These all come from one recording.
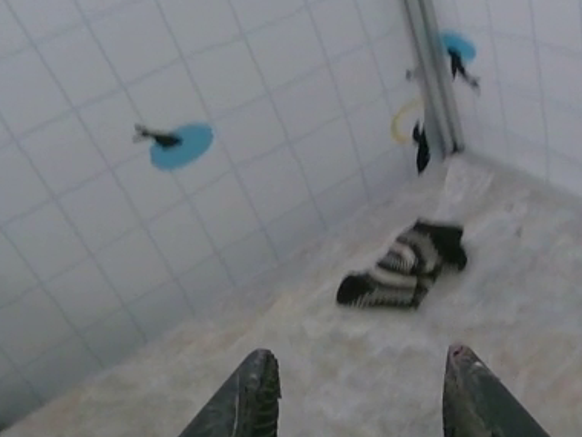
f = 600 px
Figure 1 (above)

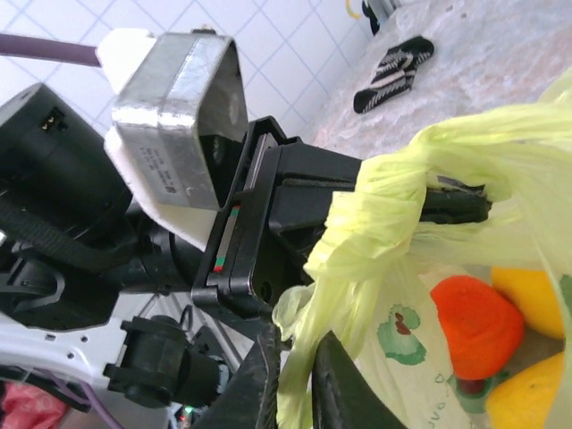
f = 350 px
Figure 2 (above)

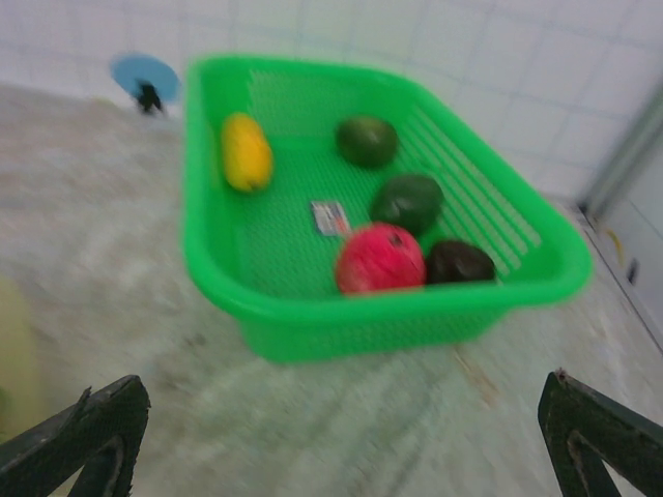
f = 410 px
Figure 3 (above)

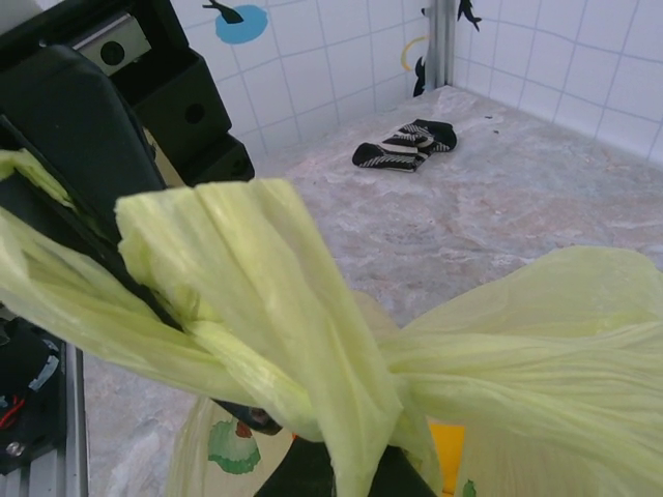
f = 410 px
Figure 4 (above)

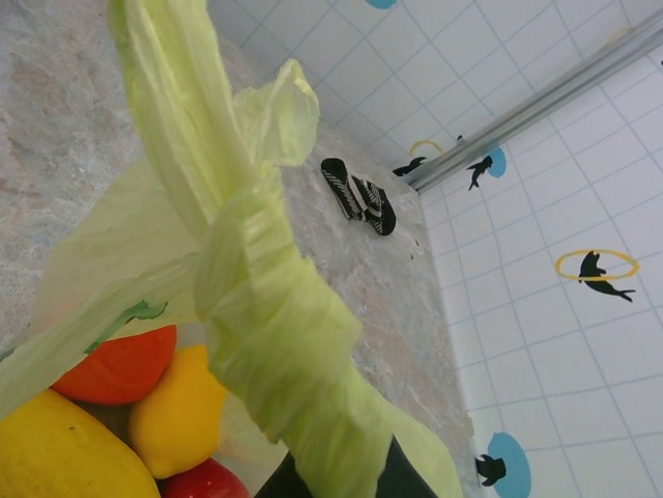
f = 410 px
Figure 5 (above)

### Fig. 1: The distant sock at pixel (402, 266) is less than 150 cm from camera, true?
yes

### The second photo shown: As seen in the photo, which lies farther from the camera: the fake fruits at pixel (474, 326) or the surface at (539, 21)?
the surface at (539, 21)

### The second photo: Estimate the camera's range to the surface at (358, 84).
66.7 cm

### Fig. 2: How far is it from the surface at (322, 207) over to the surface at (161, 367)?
32.8 cm

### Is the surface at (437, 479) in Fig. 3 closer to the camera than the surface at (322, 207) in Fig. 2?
no

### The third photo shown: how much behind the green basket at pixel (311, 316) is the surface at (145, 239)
15.2 cm

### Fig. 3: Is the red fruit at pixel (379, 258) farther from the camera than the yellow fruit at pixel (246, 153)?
no

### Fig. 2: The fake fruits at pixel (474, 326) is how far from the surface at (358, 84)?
52.7 cm

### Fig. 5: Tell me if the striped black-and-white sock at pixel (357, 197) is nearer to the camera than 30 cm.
no

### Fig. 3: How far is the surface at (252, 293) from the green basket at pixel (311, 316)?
3.0 cm

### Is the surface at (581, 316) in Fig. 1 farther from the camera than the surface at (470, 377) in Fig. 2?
yes

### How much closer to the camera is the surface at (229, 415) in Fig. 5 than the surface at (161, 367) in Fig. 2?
8.6 cm

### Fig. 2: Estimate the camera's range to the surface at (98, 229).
16.7 cm

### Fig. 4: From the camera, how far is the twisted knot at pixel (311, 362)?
7.1 cm

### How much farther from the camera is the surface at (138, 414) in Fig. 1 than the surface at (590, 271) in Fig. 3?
44.0 cm

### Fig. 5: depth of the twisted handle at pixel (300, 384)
6.8 cm

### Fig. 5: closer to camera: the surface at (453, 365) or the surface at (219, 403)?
the surface at (219, 403)

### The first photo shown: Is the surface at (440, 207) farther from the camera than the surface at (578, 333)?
yes

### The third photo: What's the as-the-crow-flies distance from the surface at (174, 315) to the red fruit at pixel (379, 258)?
15.2 cm

